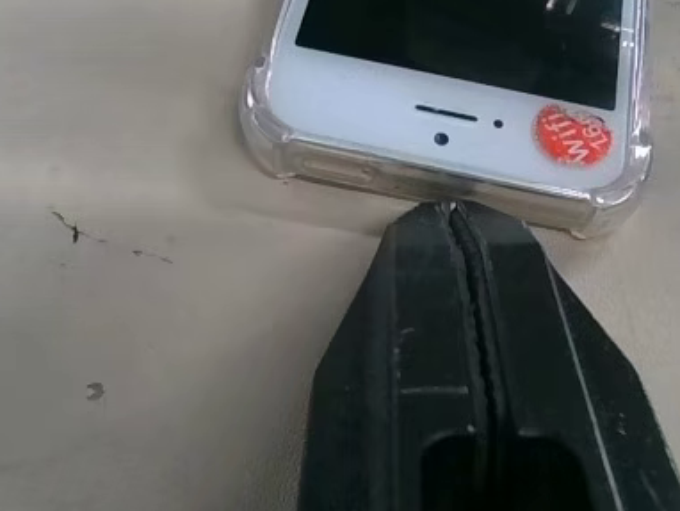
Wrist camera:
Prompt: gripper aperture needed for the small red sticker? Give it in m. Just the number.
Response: 0.011

